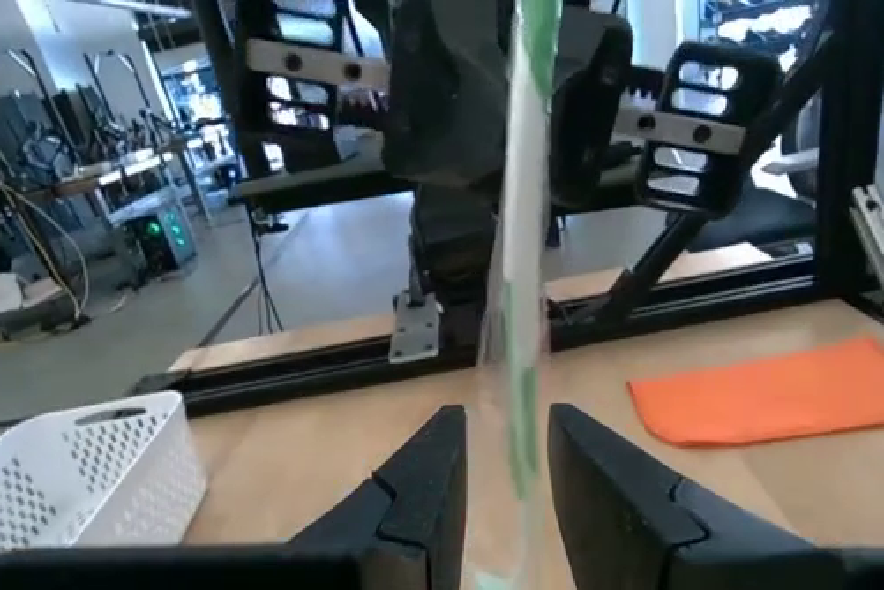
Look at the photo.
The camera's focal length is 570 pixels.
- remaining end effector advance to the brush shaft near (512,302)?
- about 25 millimeters
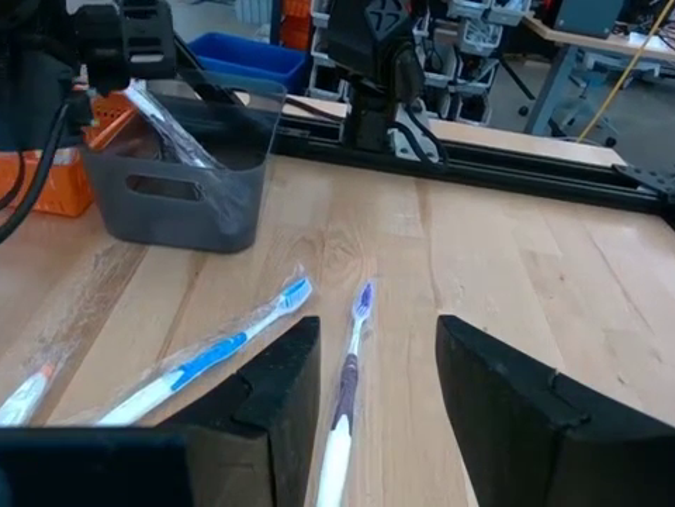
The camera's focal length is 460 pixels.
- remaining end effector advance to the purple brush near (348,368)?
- about 160 millimeters
